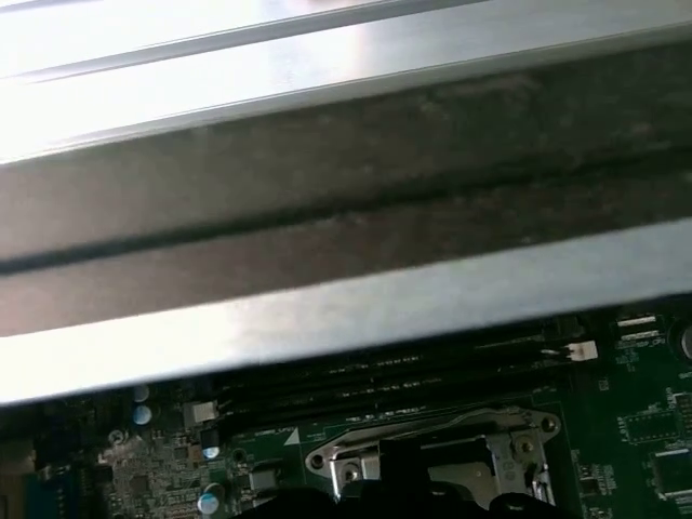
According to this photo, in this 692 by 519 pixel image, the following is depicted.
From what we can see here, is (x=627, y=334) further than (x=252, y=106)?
No

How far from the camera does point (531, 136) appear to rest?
31 millimetres

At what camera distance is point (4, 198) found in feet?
0.105

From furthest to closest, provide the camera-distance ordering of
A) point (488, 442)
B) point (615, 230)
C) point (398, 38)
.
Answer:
point (398, 38)
point (488, 442)
point (615, 230)

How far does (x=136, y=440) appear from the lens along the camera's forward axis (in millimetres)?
178

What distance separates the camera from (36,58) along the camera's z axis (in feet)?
0.711

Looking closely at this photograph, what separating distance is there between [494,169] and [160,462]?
0.192 metres

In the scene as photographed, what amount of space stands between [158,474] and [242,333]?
0.591ft

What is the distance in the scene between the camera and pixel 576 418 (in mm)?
171

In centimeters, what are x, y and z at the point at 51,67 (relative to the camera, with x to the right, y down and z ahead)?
(-15.0, -10.0, 21.6)

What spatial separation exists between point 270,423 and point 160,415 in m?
0.047

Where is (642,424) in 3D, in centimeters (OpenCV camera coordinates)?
(11.8, 6.4, 17.0)

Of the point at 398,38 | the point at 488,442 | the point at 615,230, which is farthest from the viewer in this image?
the point at 398,38

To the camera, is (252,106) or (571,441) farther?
(252,106)

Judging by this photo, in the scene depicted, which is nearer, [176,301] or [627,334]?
[176,301]

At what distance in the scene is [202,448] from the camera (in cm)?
16.0

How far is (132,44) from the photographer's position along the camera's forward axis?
216 mm

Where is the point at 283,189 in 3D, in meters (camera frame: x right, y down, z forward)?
(-0.005, -0.005, 0.031)

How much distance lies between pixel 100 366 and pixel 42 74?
9.90 inches

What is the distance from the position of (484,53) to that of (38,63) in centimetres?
22.5

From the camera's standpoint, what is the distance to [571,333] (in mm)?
171

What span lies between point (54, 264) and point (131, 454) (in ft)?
0.586

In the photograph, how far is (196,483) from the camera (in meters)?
0.175
